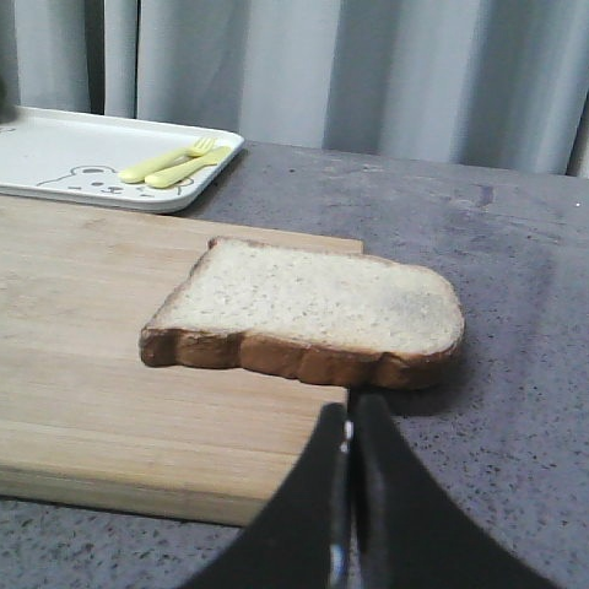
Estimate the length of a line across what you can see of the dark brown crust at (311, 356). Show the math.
Actual size ≈ 13.1 cm
Edge pixels: (140, 352), (450, 361)
Size in pixels = √((450 - 140)² + (361 - 352)²) = 310 px
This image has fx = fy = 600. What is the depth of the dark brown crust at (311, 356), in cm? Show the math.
Distance = focal length · actual size / size in pixels = 600 · 13.1 / 310 = 25.4 cm
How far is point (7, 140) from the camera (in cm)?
59.0
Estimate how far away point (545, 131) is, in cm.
72.4
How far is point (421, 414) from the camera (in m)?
0.27
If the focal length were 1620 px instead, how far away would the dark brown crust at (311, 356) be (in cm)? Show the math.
Distance = focal length · actual size / size in pixels = 1620 · 13.1 / 310 = 68.5 cm
